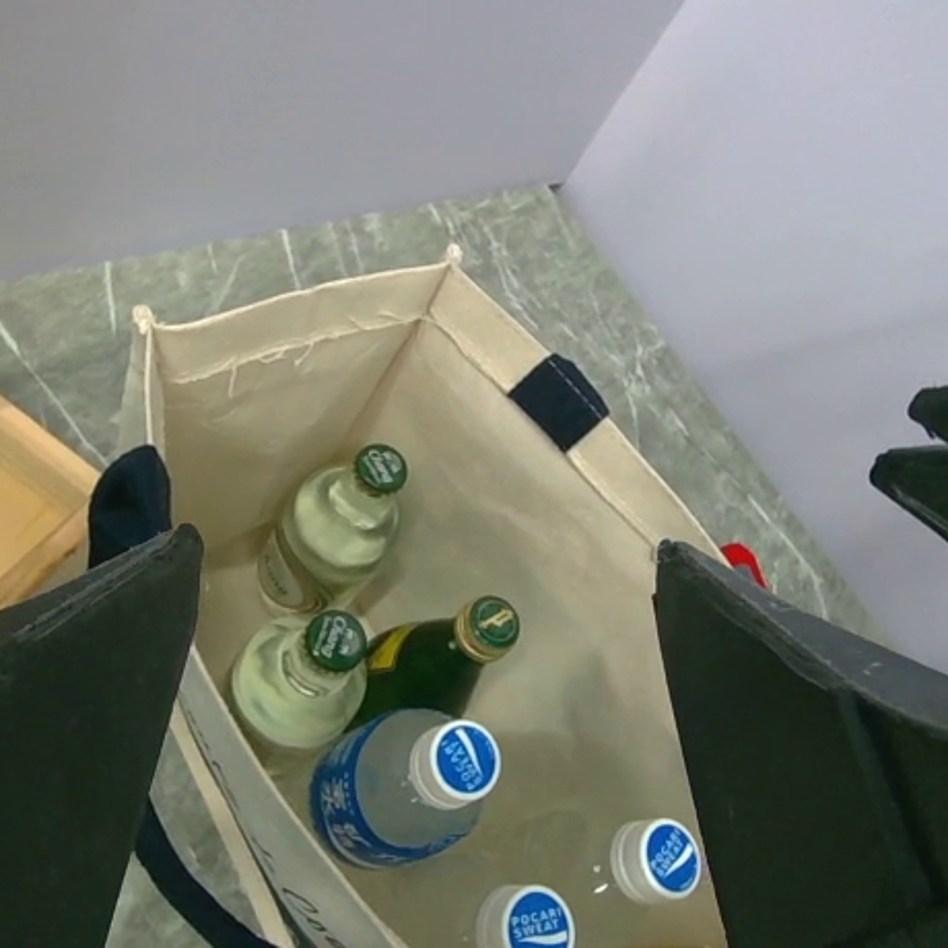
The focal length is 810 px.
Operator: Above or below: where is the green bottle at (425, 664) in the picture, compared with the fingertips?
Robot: Below.
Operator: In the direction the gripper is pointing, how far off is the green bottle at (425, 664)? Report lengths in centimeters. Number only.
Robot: 9.2
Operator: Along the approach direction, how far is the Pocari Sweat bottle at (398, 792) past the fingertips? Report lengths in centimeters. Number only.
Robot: 1.8
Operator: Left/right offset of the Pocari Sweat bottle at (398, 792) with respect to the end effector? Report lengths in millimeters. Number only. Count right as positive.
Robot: -17
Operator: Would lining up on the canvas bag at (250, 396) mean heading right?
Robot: No.
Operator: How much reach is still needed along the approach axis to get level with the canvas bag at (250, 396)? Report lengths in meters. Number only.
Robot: 0.159
